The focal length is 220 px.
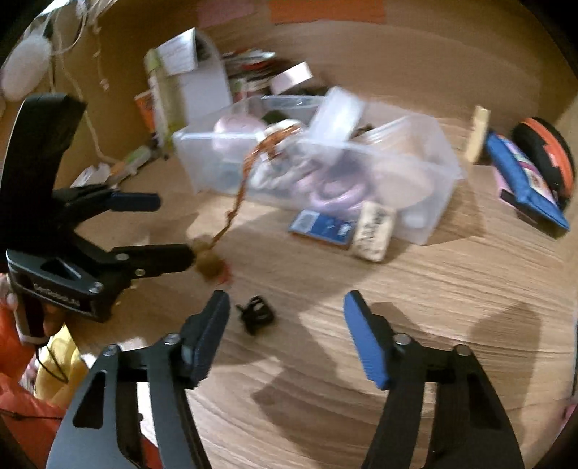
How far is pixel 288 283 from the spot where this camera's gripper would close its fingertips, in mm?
25

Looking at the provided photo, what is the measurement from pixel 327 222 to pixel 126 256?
148 millimetres

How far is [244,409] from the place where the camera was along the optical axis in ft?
0.31

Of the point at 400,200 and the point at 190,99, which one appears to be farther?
the point at 190,99

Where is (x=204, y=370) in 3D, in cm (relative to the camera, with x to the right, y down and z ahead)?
(-3.0, 4.8, 6.8)

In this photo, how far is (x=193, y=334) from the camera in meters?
0.07

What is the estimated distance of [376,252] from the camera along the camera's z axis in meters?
0.15

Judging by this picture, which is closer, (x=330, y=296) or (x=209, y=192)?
(x=330, y=296)

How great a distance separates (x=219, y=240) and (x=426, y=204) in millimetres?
169

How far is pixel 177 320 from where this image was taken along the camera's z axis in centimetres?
13.7

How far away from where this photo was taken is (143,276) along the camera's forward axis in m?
0.11

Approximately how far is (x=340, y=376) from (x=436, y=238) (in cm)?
14.4

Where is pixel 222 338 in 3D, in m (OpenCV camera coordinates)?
(-0.039, 0.062, 0.127)

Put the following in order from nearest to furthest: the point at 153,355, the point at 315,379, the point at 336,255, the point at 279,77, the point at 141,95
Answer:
the point at 153,355 < the point at 315,379 < the point at 336,255 < the point at 279,77 < the point at 141,95

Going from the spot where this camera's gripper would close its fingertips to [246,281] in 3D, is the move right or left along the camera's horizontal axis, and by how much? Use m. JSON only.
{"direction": "left", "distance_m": 0.029}

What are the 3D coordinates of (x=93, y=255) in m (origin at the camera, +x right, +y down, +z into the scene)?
(-0.099, 0.008, 0.083)

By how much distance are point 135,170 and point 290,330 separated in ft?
1.24

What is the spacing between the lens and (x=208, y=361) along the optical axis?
0.07m

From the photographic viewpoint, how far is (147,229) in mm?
213

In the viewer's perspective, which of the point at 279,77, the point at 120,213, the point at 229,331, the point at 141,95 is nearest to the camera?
the point at 229,331

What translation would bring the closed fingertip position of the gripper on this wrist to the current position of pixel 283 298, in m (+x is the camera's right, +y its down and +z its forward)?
(-0.003, 0.002, 0.016)

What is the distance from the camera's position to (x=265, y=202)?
0.21m

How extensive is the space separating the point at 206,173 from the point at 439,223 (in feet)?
0.79

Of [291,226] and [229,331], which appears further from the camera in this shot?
[291,226]

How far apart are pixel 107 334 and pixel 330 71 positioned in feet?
1.57

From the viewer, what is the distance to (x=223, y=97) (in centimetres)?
30.0

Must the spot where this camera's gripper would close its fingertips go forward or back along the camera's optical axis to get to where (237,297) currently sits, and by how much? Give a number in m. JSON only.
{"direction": "forward", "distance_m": 0.019}
